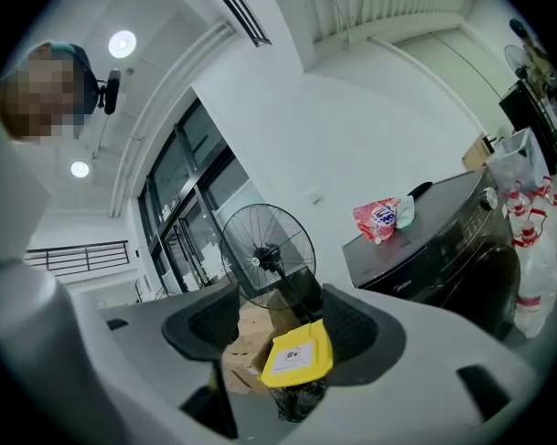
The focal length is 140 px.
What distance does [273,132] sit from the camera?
1238mm

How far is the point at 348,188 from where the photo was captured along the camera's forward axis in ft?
3.360

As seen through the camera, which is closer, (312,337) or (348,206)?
(312,337)

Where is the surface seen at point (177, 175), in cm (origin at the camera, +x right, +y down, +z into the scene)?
(-216.2, -98.9, 248.6)

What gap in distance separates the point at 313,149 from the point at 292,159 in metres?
0.210

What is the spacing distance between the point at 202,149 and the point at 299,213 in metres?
2.371

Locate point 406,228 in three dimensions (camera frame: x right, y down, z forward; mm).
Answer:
(443, 25, 375)

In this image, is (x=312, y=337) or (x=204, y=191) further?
(x=204, y=191)

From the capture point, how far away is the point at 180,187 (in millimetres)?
2434

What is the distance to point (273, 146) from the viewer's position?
4.087 ft

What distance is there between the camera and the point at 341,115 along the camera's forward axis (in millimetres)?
993

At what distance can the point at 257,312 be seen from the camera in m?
1.204

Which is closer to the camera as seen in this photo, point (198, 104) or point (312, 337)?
point (312, 337)

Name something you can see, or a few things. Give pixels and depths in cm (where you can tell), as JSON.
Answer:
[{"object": "yellow bin", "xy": [296, 353]}, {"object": "fan", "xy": [267, 252], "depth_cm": 96.9}]

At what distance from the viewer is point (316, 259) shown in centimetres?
113.0

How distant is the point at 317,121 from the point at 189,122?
319.7 centimetres

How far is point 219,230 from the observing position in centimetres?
204.0

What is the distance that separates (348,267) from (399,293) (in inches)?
8.56
